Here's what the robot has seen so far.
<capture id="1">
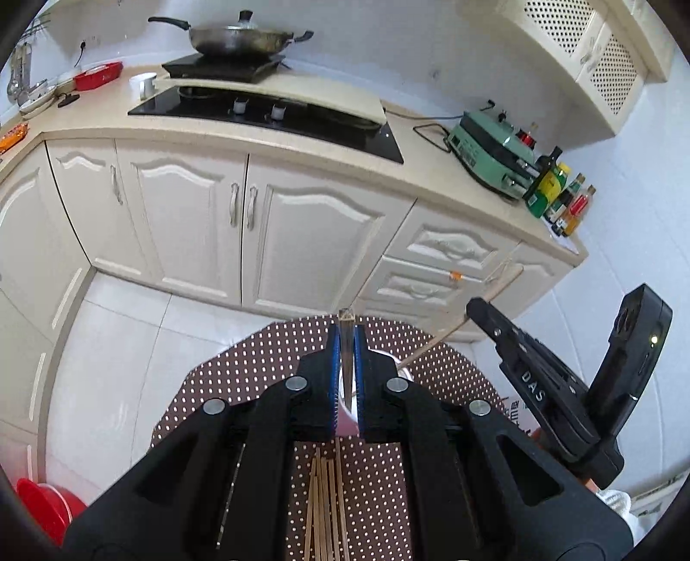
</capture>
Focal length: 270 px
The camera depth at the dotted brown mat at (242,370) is 0.296 m.
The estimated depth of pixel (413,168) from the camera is 0.618 m.
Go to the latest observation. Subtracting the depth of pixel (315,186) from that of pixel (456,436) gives -0.523 m.
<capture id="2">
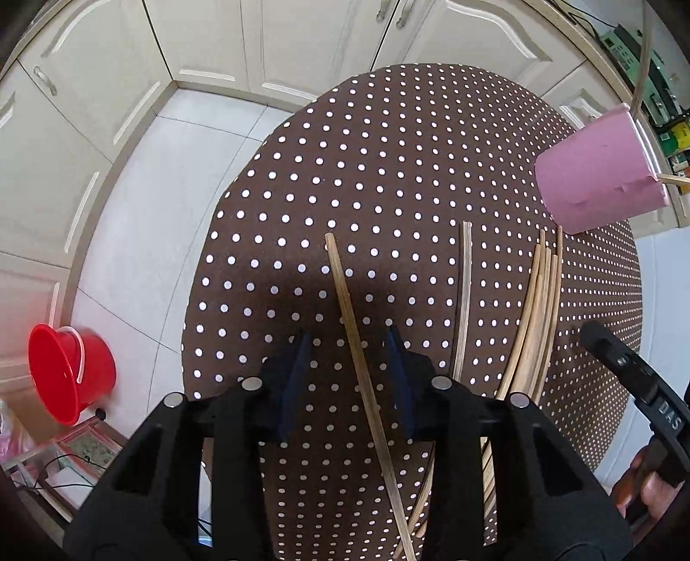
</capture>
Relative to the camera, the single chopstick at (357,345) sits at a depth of 0.126 m.
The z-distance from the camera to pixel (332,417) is 0.121 m.
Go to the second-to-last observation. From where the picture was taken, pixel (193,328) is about 0.938 m away.
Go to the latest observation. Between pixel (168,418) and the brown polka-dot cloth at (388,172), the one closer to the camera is pixel (168,418).
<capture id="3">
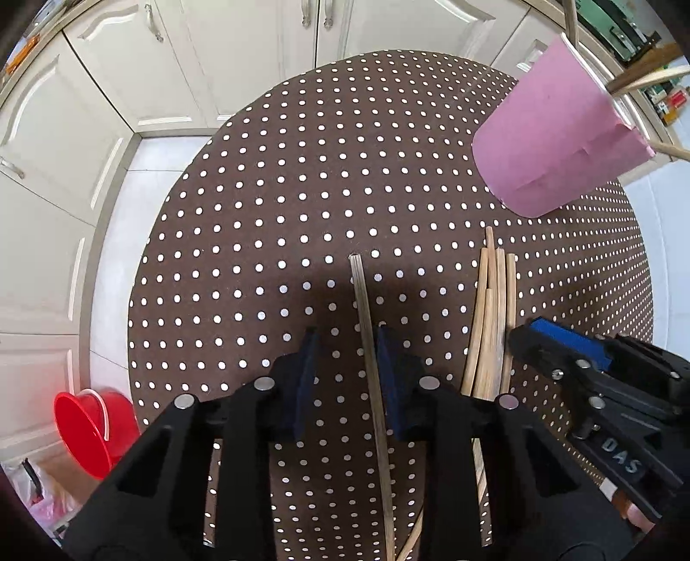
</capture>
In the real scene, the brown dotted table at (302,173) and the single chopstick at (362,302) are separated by 0.076 m, point to point.
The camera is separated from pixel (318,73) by 0.155 m.
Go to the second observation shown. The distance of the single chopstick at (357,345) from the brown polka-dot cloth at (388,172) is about 0.096 m.
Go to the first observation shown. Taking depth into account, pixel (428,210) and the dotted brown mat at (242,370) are 0.546 m apart.
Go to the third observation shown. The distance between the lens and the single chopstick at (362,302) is 0.129 m.
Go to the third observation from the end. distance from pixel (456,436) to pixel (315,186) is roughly 0.581 m
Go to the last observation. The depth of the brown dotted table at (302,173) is 0.139 m.
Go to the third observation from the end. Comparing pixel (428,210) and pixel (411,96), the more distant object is pixel (411,96).
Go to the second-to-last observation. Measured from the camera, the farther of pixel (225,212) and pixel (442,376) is pixel (225,212).
